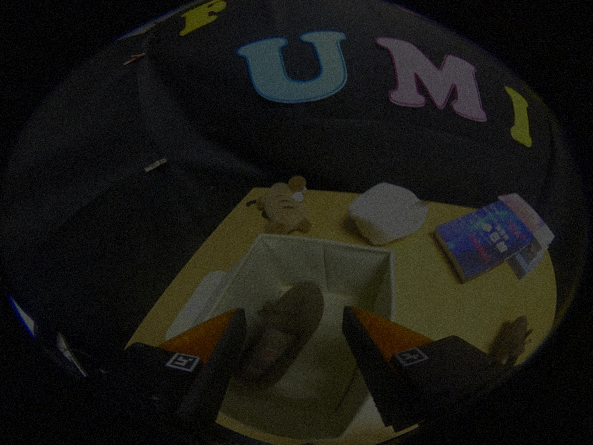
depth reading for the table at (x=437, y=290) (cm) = 31.3
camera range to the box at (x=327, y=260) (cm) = 28.1
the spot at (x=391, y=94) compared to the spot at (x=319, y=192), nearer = spot at (x=391, y=94)
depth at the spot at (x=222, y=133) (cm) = 67.9
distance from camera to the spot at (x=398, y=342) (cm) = 8.2
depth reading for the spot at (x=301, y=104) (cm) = 52.4
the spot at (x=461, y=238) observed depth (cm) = 34.7
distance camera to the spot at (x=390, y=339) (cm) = 8.6
